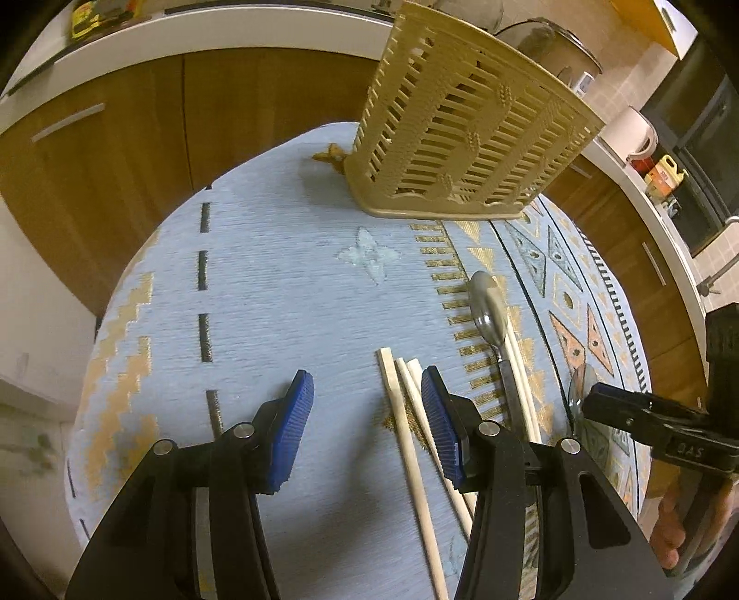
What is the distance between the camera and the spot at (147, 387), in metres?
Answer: Maybe 0.108 m.
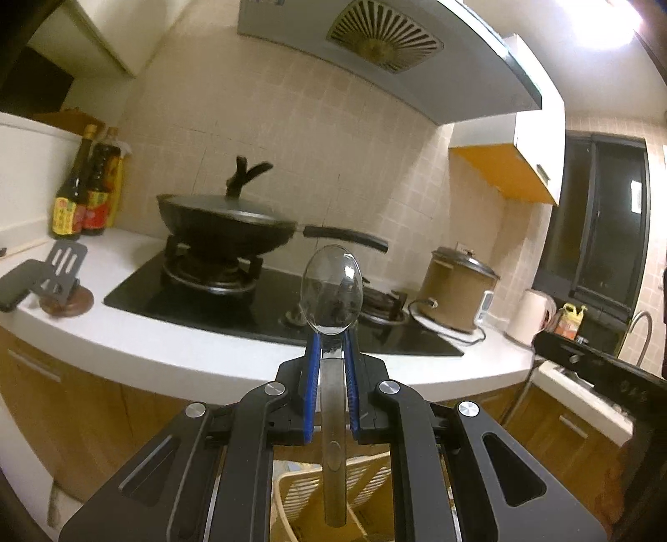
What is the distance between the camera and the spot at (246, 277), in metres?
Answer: Maybe 0.542 m.
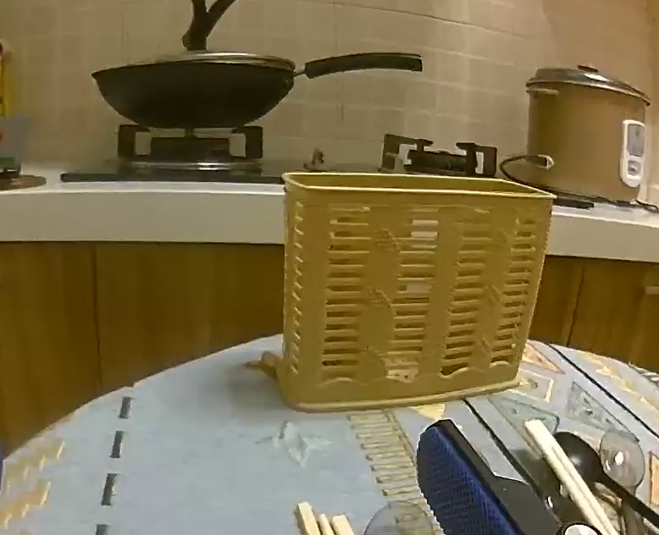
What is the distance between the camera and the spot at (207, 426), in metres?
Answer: Maybe 0.304 m.
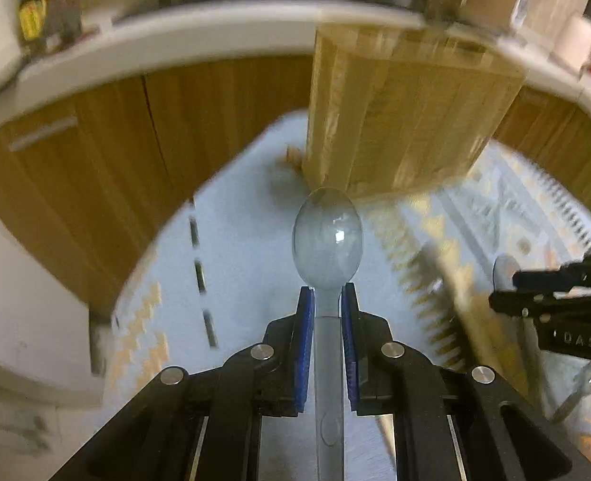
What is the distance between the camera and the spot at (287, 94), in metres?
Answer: Maybe 0.367 m.
